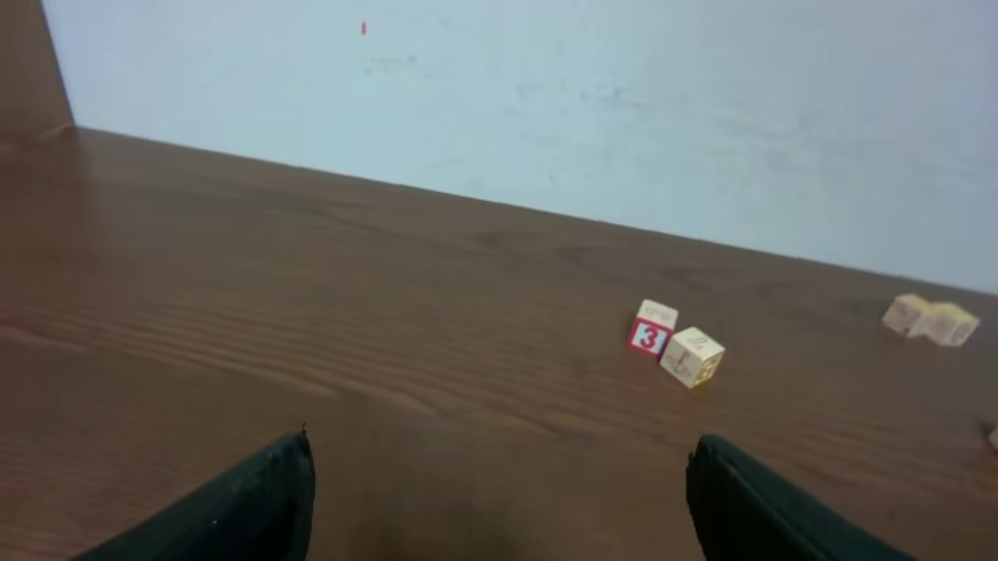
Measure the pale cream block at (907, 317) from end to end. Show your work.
True size: about 3.9 cm
Edges: (898, 333), (919, 298)
Size in pixels = sqrt((919 - 898)^2 + (333 - 298)^2) = 41 px
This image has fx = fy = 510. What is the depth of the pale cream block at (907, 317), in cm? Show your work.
Distance = focal length * true size / size in pixels = 510 * 3.9 / 41 = 48.5 cm
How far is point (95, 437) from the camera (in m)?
0.267
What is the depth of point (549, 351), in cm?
39.1
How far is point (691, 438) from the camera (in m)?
0.336
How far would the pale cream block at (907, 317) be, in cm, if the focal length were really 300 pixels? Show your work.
Distance = focal length * true size / size in pixels = 300 * 3.9 / 41 = 28.5 cm
